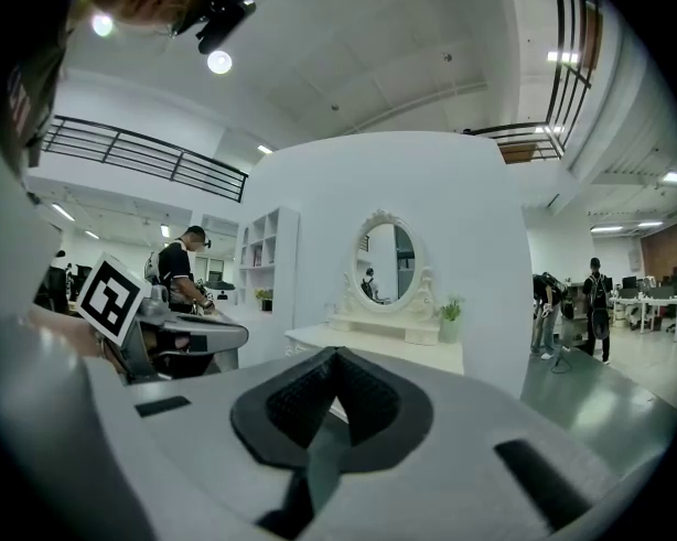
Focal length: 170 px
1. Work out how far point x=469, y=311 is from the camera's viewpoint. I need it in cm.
77.6 cm
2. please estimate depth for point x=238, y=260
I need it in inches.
96.0 in
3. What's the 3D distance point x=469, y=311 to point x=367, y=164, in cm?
137.6 cm
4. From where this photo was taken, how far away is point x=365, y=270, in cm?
122.2 cm
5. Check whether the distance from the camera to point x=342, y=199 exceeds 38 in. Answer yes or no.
Yes
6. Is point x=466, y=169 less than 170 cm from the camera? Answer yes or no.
Yes
